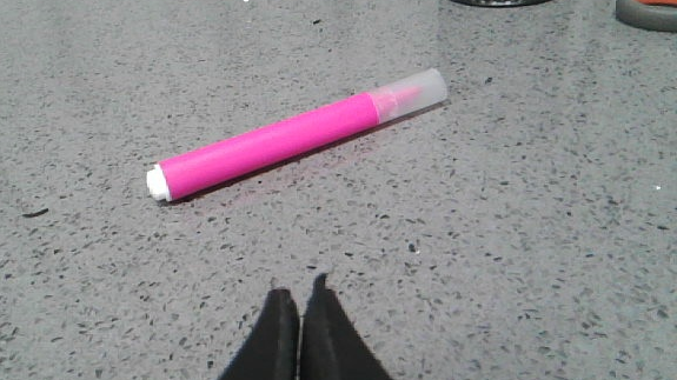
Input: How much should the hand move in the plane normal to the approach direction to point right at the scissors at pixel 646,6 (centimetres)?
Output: right: 17.7cm, up: 4.4cm
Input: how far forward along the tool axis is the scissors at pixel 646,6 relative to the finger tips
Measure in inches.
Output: approx. 8.0in
